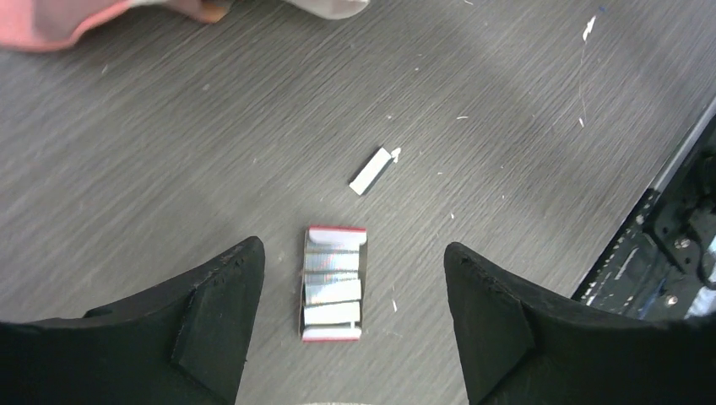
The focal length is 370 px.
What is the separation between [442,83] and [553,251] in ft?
0.545

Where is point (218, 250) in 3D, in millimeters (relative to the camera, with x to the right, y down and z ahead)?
(-84, 27, 218)

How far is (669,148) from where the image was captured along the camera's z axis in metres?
0.360

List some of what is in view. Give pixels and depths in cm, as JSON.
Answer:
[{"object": "small white-and-red packet", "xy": [332, 283], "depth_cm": 23.2}]

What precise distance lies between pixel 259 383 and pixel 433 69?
0.248 m

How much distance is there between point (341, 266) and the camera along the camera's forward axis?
0.774ft

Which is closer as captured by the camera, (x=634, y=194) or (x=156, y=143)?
(x=156, y=143)

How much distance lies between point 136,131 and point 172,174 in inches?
1.23

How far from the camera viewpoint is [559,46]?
1.047 ft

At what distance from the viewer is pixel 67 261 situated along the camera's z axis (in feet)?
0.635

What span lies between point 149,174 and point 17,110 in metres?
0.070

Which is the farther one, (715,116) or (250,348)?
(715,116)

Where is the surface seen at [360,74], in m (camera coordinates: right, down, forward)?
(0.002, -0.092, 0.255)

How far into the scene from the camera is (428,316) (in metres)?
0.261

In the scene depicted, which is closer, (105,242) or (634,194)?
(105,242)

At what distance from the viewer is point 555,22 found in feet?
1.049

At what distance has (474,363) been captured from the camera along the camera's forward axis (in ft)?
0.360

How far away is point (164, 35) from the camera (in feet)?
0.707
